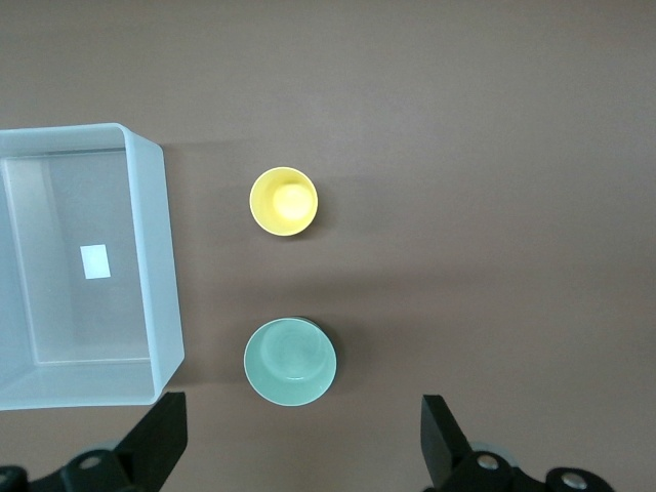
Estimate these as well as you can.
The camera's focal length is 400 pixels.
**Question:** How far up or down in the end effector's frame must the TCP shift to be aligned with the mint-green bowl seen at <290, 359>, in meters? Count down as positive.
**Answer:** 0.13

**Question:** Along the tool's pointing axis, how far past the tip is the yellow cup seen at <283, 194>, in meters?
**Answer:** 0.37

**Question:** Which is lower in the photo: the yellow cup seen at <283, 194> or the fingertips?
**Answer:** The fingertips

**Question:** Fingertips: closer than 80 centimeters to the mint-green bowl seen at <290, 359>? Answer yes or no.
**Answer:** Yes

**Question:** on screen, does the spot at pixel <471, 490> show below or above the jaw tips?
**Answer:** Below

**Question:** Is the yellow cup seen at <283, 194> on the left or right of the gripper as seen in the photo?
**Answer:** left

